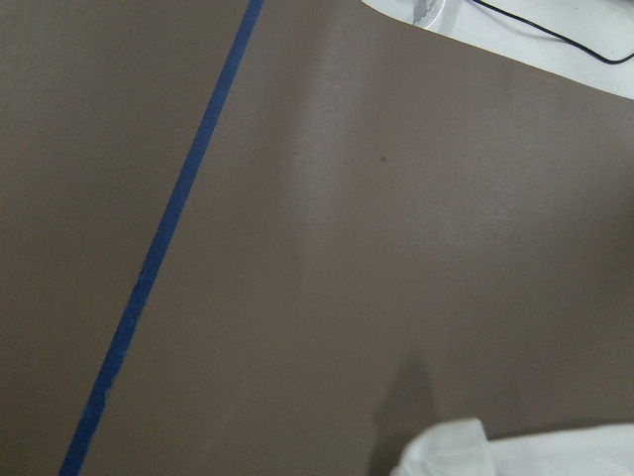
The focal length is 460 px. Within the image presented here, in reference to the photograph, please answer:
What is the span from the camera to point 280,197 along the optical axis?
0.302 m

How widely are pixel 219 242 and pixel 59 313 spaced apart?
98 mm

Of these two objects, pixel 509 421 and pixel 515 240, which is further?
pixel 515 240

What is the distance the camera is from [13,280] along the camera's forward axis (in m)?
0.265

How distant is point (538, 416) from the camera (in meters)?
0.286

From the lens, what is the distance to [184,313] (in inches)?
10.76

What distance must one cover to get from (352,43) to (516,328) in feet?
0.765

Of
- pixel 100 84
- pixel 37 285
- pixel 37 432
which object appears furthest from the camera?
pixel 100 84

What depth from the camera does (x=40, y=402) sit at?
0.819 feet

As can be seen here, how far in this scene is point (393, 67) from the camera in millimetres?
343

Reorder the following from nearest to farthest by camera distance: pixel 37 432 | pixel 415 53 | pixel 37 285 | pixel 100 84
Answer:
pixel 37 432 < pixel 37 285 < pixel 100 84 < pixel 415 53

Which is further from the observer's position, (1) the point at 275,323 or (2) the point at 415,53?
(2) the point at 415,53

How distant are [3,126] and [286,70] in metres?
0.187

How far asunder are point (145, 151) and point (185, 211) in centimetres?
4.9

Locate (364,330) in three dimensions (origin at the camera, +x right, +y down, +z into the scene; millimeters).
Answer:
(29, 56, 285)

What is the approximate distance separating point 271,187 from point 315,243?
0.047 m

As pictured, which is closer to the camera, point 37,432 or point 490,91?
point 37,432

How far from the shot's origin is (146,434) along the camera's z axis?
253mm

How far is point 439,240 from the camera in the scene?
1.017ft

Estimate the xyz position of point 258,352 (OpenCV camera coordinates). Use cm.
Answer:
(-3.5, 6.6, 27.3)

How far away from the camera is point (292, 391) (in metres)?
0.270

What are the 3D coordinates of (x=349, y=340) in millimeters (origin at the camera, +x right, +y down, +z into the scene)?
(19, 61, 282)
